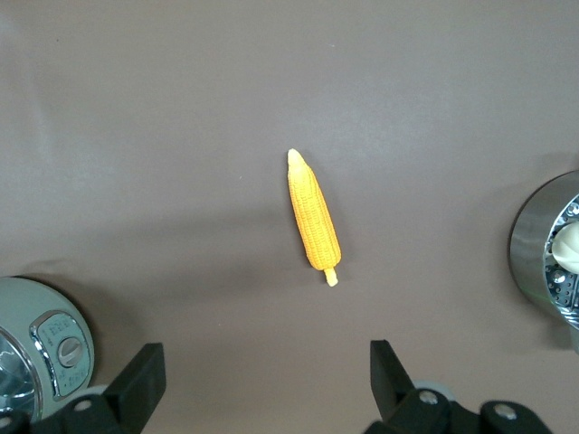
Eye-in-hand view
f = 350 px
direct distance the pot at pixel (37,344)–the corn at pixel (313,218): 40 cm
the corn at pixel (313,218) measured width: 5 cm
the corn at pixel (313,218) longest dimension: 21 cm
